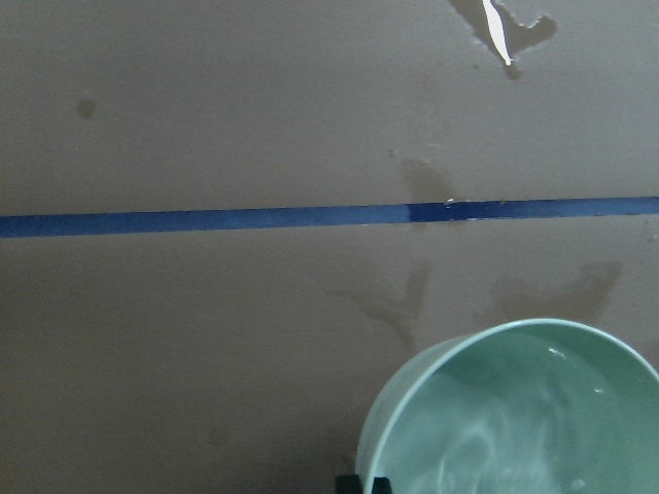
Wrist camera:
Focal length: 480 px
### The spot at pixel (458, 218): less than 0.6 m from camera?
Yes.

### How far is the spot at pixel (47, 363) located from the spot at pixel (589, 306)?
Looks like 0.279 m.

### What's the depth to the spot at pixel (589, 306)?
About 0.270 m from the camera.

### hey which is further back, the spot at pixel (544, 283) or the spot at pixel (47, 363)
Probably the spot at pixel (544, 283).

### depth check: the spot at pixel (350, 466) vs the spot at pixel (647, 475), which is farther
The spot at pixel (350, 466) is further.

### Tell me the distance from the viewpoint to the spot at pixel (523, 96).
That's 0.268 m.

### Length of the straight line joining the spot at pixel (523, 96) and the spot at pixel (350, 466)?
I'd say 0.220 m.

